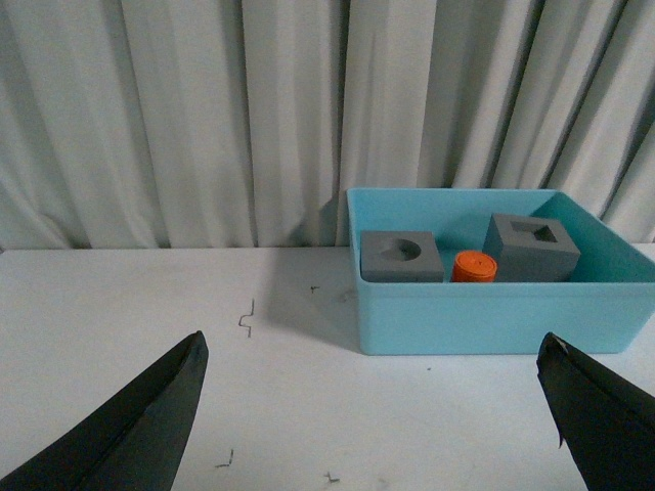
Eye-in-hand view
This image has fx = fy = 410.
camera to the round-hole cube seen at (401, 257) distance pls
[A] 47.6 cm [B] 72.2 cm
A
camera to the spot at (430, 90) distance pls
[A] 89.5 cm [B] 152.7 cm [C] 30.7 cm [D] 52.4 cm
D
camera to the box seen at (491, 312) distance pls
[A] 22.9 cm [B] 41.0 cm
B
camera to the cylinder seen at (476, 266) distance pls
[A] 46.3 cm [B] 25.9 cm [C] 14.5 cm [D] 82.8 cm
A
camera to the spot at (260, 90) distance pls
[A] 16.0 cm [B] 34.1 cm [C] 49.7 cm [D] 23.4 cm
C
